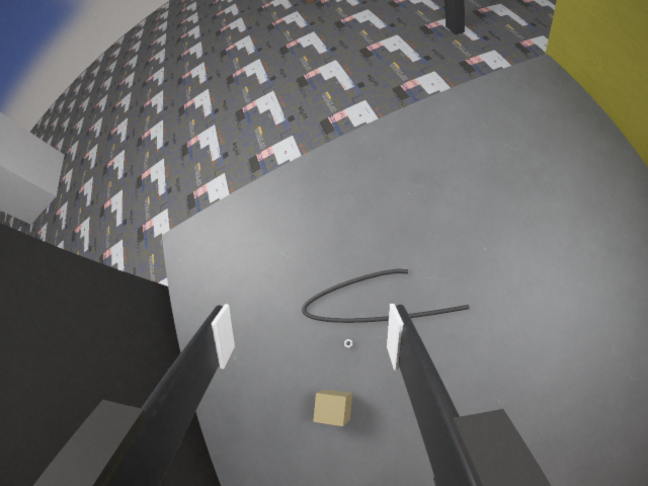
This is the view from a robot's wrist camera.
- How much distance separates the camera from point [253, 183]? Reply in plain English.
- The picture puts point [253, 183] at a depth of 52.8 centimeters.
- Say which is nearer to the lens: point [639, 275] or point [215, 191]. Reply in plain English.
- Between point [639, 275] and point [215, 191], the one closer to the camera is point [639, 275].
- what depth is the block at [332, 407] at
Reply in plain English.
- In this image, the depth of the block at [332, 407] is roughly 34.3 centimeters.
- camera to point [385, 240] distance pls
Reply in plain English.
- The camera depth at point [385, 240] is 42.8 centimeters.
- Point [231, 37] and point [558, 215]: which one is nearer to the camera? Reply in plain English.
- Comparing point [231, 37] with point [558, 215], the nearer to the camera is point [558, 215].
- Point [593, 142]: more than 20 centimeters from the lens or not?
- Yes
